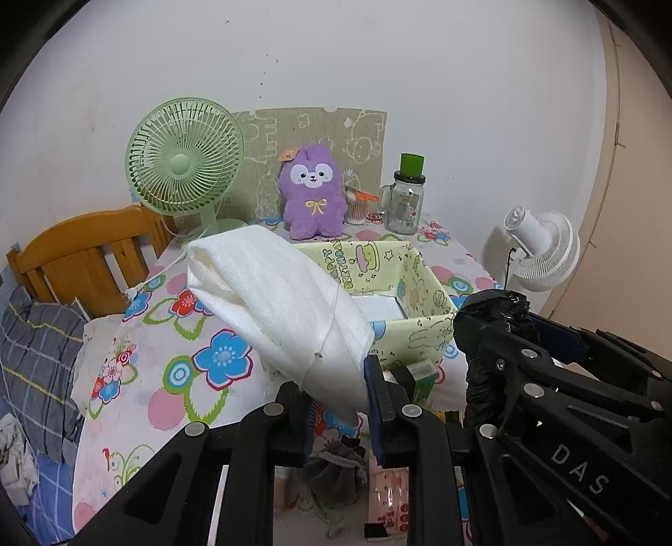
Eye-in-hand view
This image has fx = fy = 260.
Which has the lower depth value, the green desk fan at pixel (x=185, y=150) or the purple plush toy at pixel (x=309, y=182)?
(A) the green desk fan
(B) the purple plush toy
A
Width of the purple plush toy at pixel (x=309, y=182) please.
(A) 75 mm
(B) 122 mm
B
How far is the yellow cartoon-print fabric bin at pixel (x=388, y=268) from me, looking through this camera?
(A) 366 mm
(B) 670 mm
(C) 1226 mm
A
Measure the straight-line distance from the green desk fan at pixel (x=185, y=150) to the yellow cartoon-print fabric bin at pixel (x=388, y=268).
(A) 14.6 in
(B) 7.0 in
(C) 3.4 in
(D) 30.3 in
A
